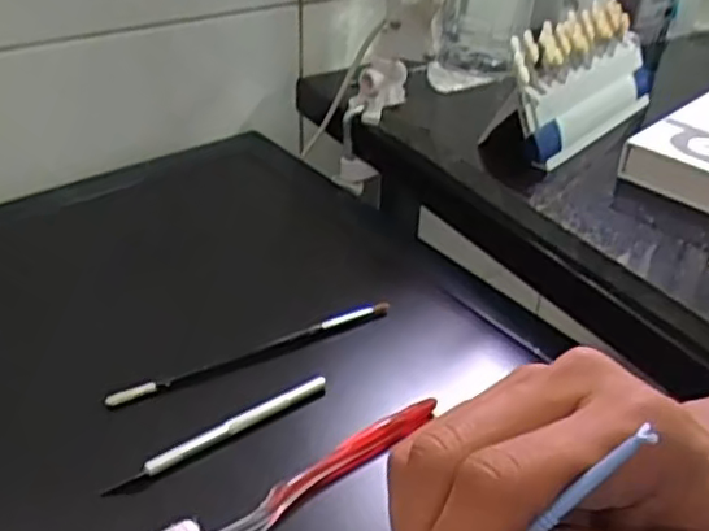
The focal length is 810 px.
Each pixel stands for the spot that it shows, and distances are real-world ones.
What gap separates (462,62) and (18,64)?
37.0 cm

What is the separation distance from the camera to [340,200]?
0.667 meters

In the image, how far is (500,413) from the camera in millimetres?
230

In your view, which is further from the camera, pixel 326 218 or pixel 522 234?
pixel 326 218

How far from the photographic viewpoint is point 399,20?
61.7 cm

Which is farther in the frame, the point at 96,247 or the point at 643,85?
the point at 643,85

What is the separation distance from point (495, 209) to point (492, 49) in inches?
9.85

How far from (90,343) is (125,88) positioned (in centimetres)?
21.2

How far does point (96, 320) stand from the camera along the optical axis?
0.605 metres

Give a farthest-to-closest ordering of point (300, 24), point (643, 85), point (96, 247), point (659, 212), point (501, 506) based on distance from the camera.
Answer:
point (300, 24)
point (643, 85)
point (96, 247)
point (659, 212)
point (501, 506)

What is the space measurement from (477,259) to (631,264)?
0.414ft

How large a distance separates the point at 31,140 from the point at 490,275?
0.430 meters

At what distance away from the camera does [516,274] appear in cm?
55.5

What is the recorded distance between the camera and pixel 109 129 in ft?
2.329

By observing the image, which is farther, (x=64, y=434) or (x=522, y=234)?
(x=64, y=434)

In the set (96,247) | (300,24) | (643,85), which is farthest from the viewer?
(300,24)

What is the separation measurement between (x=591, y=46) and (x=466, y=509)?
1.616 ft

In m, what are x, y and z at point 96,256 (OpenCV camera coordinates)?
(-0.186, -0.006, 0.592)

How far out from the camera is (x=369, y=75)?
2.157 feet

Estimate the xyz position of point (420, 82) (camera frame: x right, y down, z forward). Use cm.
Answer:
(6.1, -16.9, 75.8)

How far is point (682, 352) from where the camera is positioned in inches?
17.86

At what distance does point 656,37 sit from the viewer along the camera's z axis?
794 millimetres

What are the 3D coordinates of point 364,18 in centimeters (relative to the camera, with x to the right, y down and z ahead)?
(1.0, -23.6, 79.3)
